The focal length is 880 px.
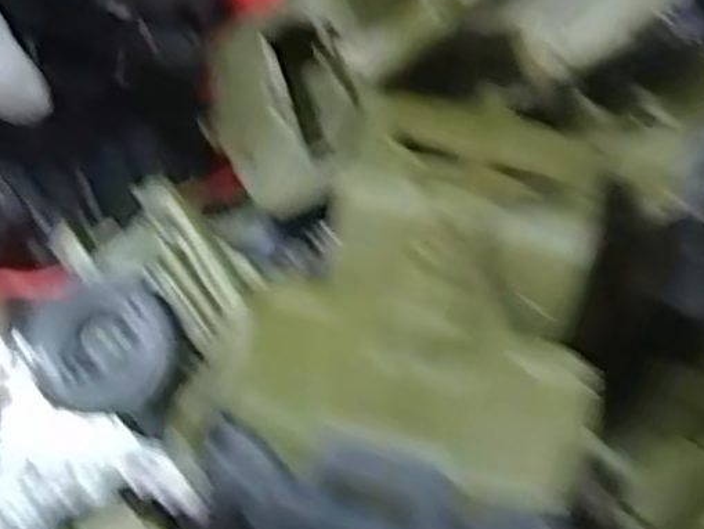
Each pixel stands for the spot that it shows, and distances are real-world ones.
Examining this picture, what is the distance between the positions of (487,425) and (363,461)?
28 mm

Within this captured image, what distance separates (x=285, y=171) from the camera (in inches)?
13.23

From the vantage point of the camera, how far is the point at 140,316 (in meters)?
0.264

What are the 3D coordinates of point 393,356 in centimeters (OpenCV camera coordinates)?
(0.9, 2.0, 19.3)

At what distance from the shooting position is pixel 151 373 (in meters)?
0.259

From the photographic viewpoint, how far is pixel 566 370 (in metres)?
0.202

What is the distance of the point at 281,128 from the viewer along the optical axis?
13.25 inches

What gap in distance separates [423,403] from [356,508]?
0.026 m

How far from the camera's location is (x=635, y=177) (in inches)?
11.88

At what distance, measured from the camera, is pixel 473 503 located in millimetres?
176

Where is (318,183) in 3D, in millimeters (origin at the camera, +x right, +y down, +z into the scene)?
(-13, -31, 331)

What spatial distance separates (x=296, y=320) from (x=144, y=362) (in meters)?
0.077

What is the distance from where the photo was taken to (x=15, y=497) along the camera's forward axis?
38.6 cm

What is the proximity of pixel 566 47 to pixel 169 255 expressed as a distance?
0.467ft

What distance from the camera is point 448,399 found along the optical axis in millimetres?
188

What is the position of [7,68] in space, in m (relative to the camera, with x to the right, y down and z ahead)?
(-0.120, -0.069, 0.305)

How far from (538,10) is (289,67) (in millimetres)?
103

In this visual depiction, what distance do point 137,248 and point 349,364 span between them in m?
0.122
